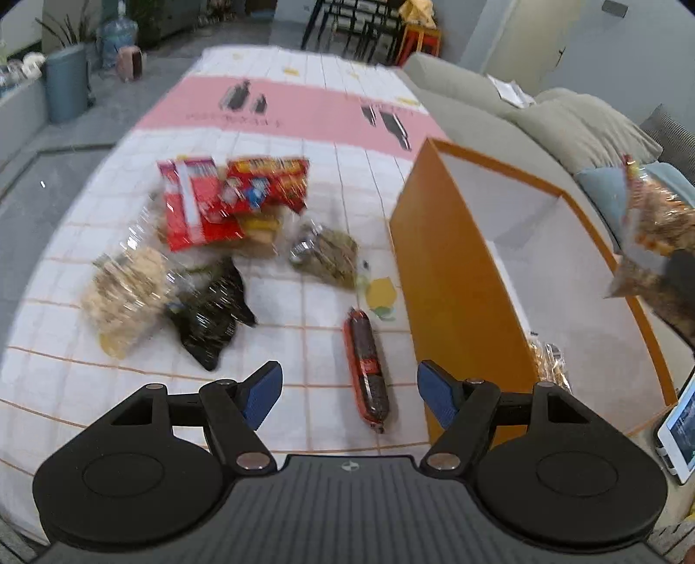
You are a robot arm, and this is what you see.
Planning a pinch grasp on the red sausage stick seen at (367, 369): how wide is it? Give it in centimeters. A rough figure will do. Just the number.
2
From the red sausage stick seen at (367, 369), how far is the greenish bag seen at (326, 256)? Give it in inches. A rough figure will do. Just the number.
4
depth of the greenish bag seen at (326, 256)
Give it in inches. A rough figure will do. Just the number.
11
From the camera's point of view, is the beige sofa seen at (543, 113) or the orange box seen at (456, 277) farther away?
beige sofa
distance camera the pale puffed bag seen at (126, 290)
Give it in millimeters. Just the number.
204
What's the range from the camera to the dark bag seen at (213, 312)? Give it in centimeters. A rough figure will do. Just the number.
22
